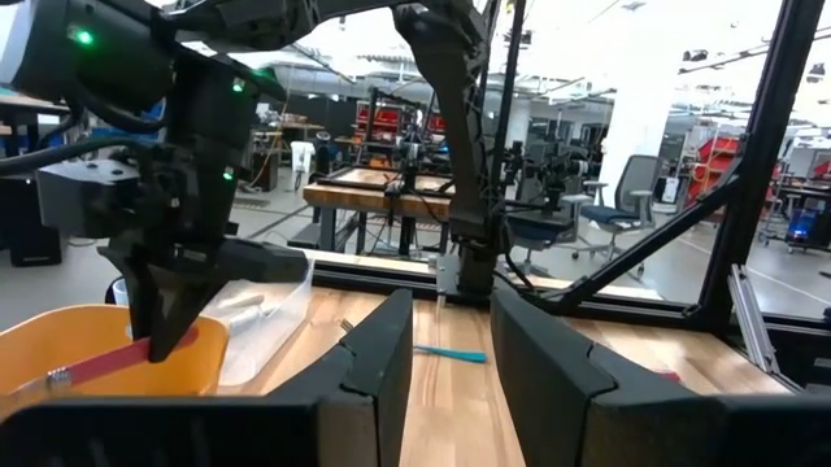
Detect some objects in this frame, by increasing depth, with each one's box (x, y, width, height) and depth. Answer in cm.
- orange plastic bin: [0, 305, 229, 91]; 31.3 cm
- wooden workbench: [221, 252, 566, 215]; 38.7 cm
- blue-handled fork: [340, 319, 147, 44]; 48.6 cm
- wooden workbench: [304, 169, 145, 52]; 163.7 cm
- gray office chair: [573, 154, 88, 107]; 384.4 cm

